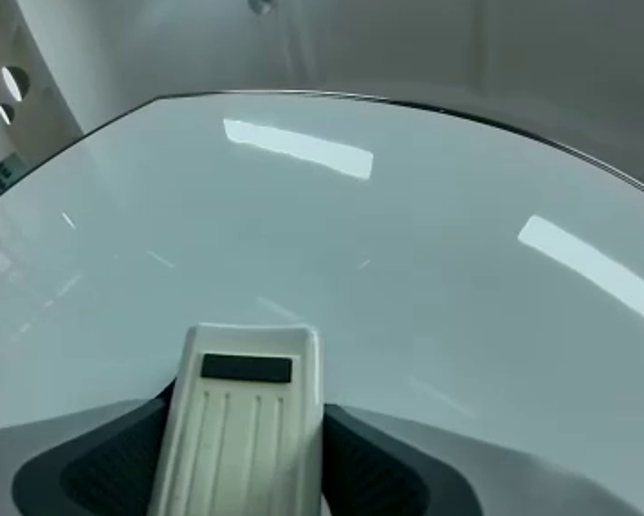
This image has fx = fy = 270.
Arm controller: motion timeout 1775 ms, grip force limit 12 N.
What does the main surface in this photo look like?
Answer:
It is a smooth, glossy white surface with a curved, dark-trimmed edge.
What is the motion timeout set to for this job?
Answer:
The motion timeout is set to 1775 ms.
Calculate the distance from the spot at 307,457 to the eraser at pixel 235,444.
Answer:
0.02 m.
i need the depth for the spot at 224,444
Answer:
0.07 m.
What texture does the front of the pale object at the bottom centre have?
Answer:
Raised lengthwise ribs
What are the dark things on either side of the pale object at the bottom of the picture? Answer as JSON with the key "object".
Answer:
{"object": "gripper fingers"}
The eraser at pixel 235,444 closer than 0.1 m to the lens?
Answer:
Yes.
